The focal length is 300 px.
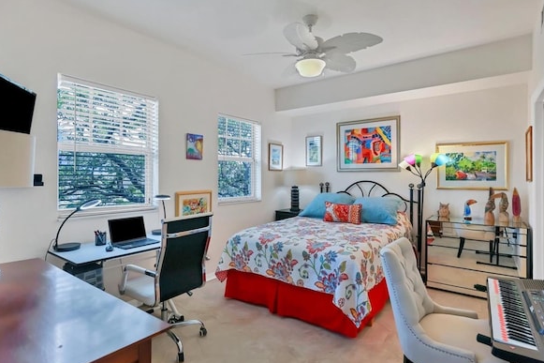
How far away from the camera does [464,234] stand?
3.58 meters

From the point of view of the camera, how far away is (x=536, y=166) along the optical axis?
257 cm

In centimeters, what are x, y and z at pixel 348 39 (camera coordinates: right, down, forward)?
(64, -117, 246)

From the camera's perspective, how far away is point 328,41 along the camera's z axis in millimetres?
2531

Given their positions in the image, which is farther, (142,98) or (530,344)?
(142,98)

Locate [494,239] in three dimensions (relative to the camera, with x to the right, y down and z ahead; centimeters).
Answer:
(256, 67, 333)

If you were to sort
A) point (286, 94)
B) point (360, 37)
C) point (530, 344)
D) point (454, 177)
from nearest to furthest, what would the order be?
point (530, 344) → point (360, 37) → point (454, 177) → point (286, 94)

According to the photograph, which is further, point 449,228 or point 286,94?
point 286,94

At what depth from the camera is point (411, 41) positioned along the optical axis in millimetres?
3147

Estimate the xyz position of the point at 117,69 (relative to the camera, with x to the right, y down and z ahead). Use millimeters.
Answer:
(-1510, -1092, 2975)

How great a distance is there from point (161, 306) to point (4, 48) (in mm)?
2380

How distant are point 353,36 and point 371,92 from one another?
176 cm

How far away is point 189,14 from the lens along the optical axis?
8.94 ft

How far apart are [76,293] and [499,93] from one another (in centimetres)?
453

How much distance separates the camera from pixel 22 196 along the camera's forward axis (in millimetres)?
2389

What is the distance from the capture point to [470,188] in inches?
146

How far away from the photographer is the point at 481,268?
331 cm

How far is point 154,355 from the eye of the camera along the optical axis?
2.21m

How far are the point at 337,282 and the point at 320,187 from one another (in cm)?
268

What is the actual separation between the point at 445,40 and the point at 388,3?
3.59 ft

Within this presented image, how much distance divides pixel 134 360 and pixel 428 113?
4267mm

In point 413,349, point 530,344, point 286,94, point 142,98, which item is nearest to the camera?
point 530,344
